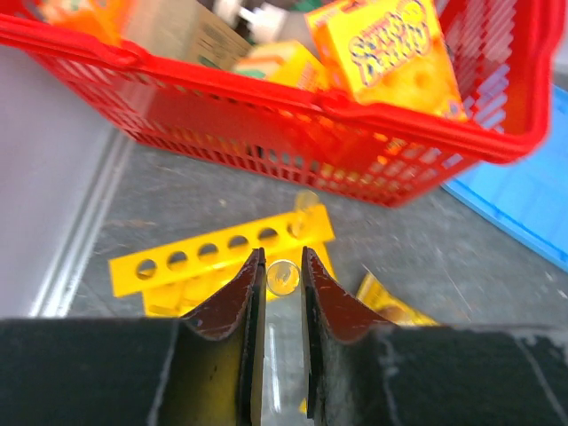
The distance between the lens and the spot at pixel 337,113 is 23 centimeters.
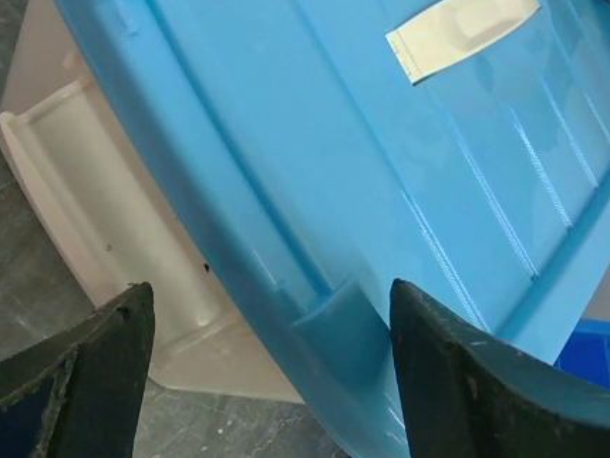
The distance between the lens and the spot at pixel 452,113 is 21 centimeters.
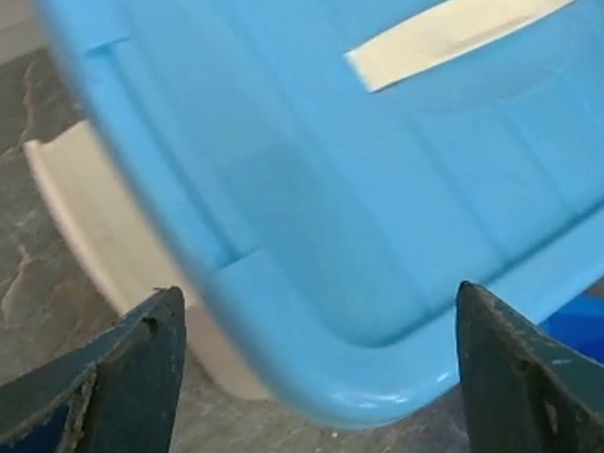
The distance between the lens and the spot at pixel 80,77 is 24 centimeters.
